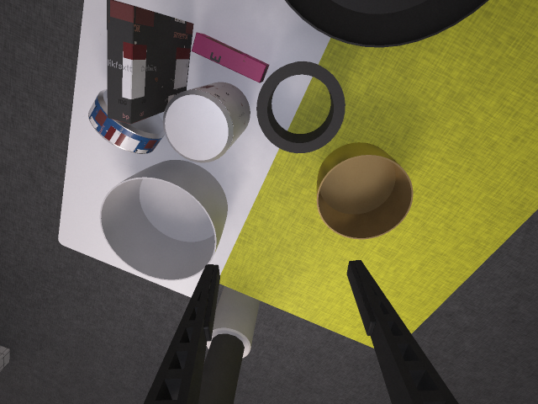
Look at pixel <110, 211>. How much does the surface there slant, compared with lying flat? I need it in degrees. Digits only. 88
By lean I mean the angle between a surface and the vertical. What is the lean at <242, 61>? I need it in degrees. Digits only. 90
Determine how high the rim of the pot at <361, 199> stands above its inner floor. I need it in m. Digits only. 0.061
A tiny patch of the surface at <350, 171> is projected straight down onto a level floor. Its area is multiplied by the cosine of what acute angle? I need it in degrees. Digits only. 0
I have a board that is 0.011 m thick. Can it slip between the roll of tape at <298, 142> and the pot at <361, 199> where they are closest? yep
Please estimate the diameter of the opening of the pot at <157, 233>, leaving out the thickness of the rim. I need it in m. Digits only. 0.154
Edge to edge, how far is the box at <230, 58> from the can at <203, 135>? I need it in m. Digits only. 0.019
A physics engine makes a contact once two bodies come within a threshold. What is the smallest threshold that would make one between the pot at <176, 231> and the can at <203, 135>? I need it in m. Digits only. 0.045
